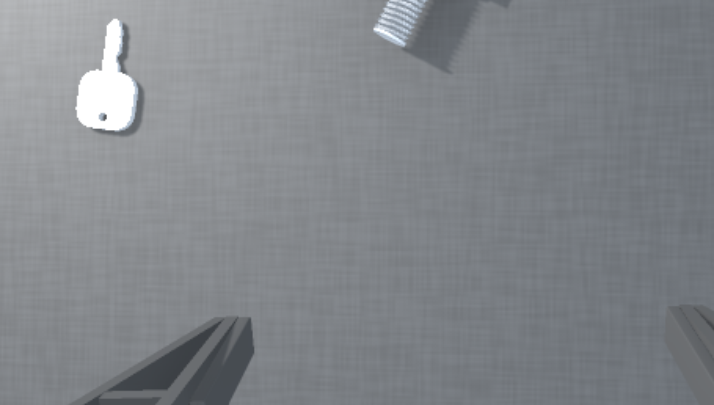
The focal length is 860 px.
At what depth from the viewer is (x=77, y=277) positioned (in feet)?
1.357

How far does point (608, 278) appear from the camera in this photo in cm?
36.3

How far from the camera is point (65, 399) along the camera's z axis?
16.24 inches

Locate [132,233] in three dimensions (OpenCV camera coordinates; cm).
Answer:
(-10.1, 1.4, 40.9)

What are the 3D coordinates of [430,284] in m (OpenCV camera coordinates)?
(0.033, 0.036, 0.379)

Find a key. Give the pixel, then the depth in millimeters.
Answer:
(109, 88), 410 millimeters

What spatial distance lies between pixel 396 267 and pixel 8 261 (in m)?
0.181

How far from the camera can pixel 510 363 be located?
37.0 centimetres

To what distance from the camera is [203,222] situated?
0.402m

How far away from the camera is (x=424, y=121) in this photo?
0.382 metres

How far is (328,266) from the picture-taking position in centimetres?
38.9

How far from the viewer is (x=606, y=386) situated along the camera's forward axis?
36.1cm
